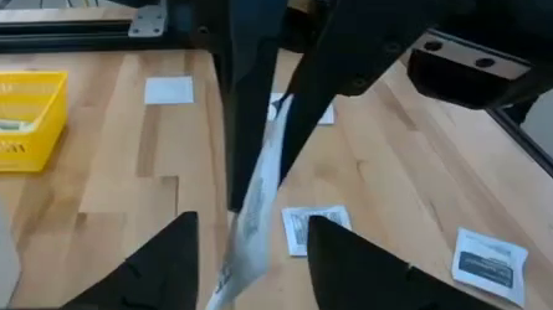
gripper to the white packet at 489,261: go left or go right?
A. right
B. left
A. right
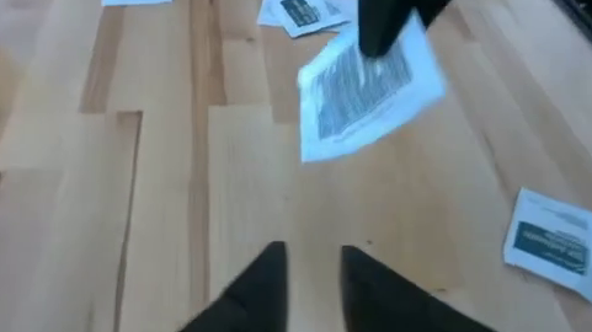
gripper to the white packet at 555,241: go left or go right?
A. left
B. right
B. right
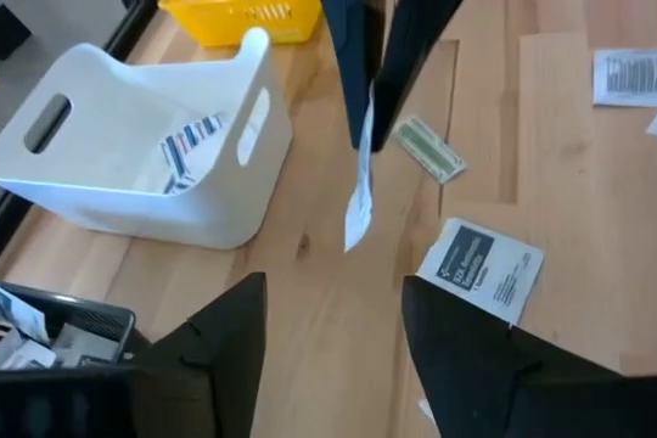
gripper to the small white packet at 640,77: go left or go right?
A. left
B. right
B. right
